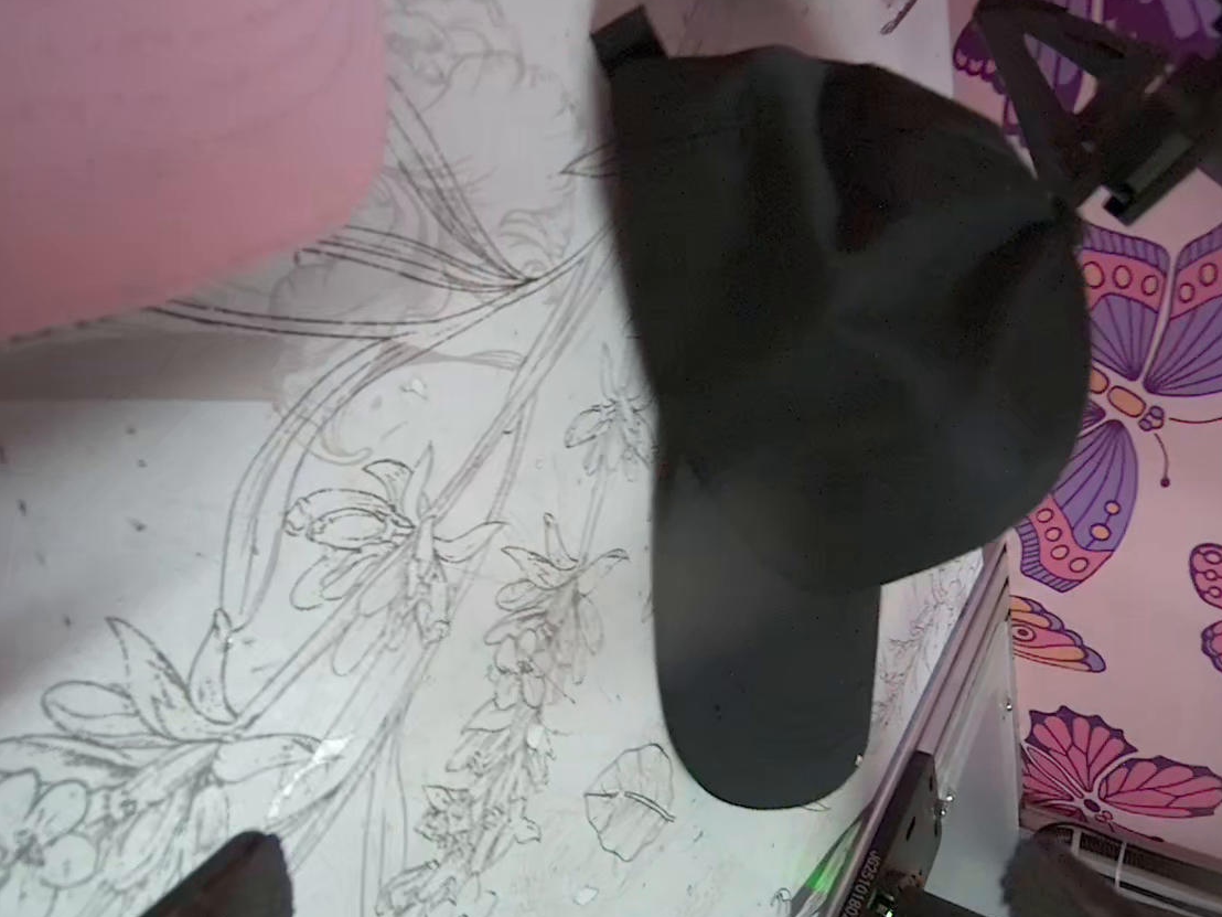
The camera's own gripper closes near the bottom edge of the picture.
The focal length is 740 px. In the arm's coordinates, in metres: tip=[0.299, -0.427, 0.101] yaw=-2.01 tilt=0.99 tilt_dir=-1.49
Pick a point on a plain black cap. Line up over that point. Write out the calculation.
Plain black cap: pixel (844, 235)
Where the gripper would land: (310, 721)
Gap right in the image ≈ 0.097 m
Gap up in the image ≈ 0.097 m
Image right, in the arm's axes = (cos(yaw), sin(yaw)) = (cos(-2.01), sin(-2.01)) = (-0.425, -0.905)
Image up, in the arm's axes = (-sin(yaw), cos(yaw)) = (0.905, -0.425)
Move = gap right × image right + gap up × image up = 0.097 × (-0.425, -0.905) + 0.097 × (0.905, -0.425) = (0.047, -0.129) m
Goal = tip + move = (0.299, -0.427) + (0.047, -0.129) = (0.346, -0.556) m
Length of the move = √(0.047² + (-0.129)²) = 0.137 m
Lined up already (within 0.02 m)? 0.137 ≥ 0.02, so no
